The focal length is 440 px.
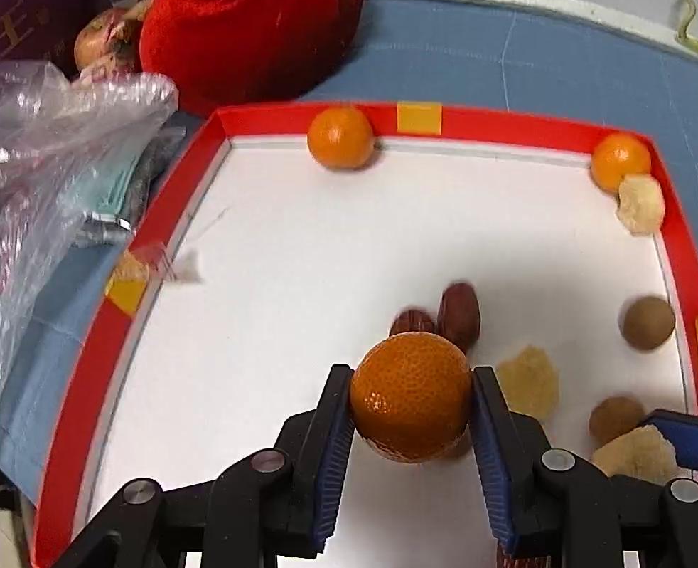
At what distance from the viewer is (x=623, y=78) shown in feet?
0.826

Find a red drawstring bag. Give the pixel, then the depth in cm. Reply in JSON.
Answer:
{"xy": [252, 22], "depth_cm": 23.4}

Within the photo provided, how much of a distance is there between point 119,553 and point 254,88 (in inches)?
10.53

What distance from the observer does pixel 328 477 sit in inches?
3.18

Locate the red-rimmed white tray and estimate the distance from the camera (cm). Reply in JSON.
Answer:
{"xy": [284, 118], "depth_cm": 24.3}

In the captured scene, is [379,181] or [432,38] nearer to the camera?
[379,181]

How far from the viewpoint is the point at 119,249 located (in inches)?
9.05

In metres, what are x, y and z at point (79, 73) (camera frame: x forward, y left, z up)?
(0.323, 0.264, 0.191)

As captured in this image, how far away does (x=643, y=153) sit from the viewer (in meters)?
0.184

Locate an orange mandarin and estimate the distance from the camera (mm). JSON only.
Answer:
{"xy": [410, 396], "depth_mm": 99}

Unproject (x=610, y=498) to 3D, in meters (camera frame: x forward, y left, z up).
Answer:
(0.059, -0.044, -0.038)

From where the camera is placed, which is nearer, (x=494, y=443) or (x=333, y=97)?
(x=494, y=443)

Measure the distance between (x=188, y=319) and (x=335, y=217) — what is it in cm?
8.9

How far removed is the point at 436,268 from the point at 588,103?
171 mm

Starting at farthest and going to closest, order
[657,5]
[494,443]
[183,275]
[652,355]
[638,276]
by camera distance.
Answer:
[657,5] > [183,275] > [638,276] > [652,355] > [494,443]

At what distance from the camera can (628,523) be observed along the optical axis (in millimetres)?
57

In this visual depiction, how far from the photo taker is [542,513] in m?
0.064

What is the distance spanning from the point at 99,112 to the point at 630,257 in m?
0.320

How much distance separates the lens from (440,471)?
14.7 cm

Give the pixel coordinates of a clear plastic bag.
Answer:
(0, 175)

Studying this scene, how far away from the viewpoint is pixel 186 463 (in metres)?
0.161
